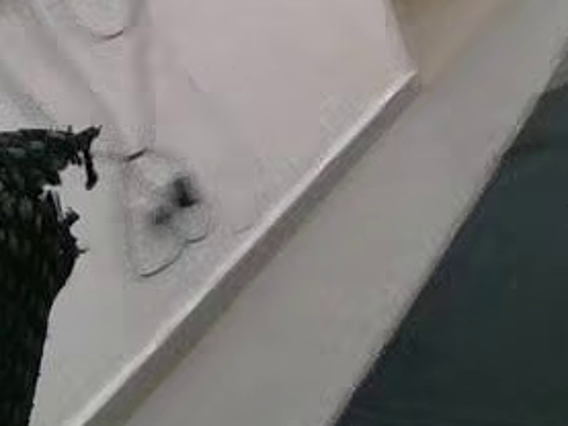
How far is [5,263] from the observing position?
0.254ft

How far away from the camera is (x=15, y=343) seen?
0.265 ft

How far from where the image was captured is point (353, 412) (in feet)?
1.129

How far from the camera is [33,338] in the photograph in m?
0.087
